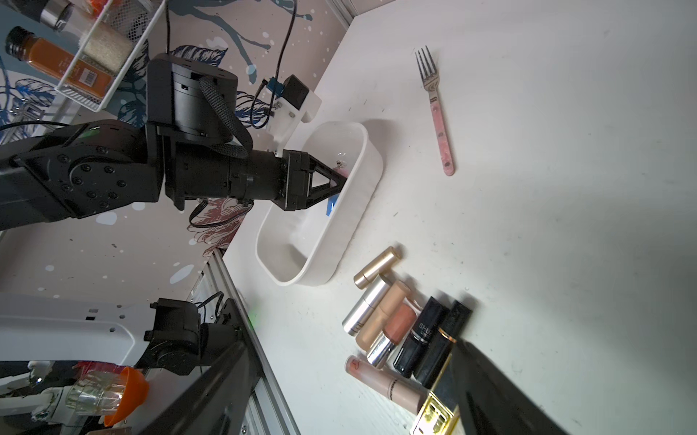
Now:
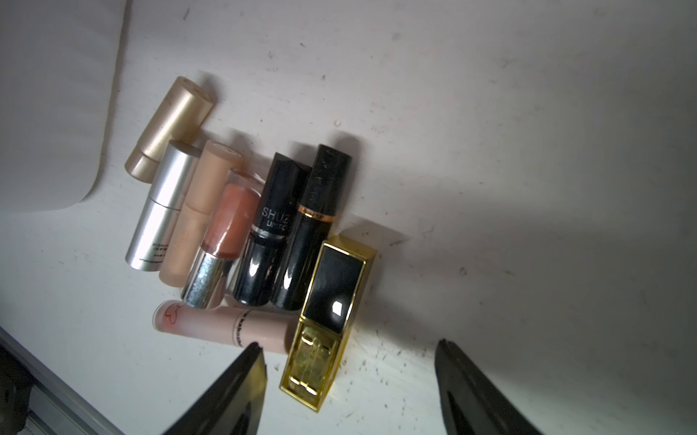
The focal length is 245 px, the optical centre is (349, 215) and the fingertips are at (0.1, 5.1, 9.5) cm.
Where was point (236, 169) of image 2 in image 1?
[407, 297]
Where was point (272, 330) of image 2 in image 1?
[410, 396]
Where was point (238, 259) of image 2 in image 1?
[399, 345]
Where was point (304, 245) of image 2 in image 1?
[439, 351]
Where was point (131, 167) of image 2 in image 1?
[356, 279]
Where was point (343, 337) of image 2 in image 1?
[453, 416]
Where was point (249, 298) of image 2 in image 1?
[402, 371]
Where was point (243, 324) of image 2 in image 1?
[394, 385]
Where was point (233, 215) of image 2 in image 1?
[402, 320]
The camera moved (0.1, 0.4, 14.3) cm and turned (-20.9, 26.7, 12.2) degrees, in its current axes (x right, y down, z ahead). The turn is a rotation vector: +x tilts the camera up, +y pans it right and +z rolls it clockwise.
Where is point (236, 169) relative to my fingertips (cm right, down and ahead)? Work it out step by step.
Same point in image 1: (407, 297)
Lens distortion: small
Without the rotation = (407, 297) rotated by (20.9, -26.7, -12.2) degrees = (296, 202)
Shift in x = 296 - 236 = 60 px
Pixels from centre = 296 - 349 = -53 px
Depth = (focal length * move right - pixels from centre * move ahead) / shift = (245 * 0.1 - (-53) * 14.3) / 60 = (24.5 - (-757.9)) / 60 = 782.4 / 60 = 13.0 cm
Right of the camera = (x - centre x) * depth / focal length = (236 - 349) * 13.0 / 245 = -6.0 cm
Down from the camera = (y - centre y) * depth / focal length = (169 - 215) * 13.0 / 245 = -2.4 cm
Offset = (right, down, depth) - fingertips = (-6.0, -2.4, 13.0) - (0.1, 5.1, 9.5) = (-6.1, -7.5, 3.5) cm
Between the fingers? no
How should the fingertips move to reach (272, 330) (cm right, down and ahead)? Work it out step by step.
Same point in image 1: (410, 396)
Lens distortion: small, but non-square pixels can throw off triangulation
Depth by eye: about 12.7 cm
Right of the camera: about -4.0 cm
Down from the camera: about 5.6 cm
Offset = (right, down, depth) - fingertips = (-4.0, 5.6, 12.7) - (0.1, 5.1, 9.5) = (-4.1, 0.5, 3.2) cm
Between the fingers? no
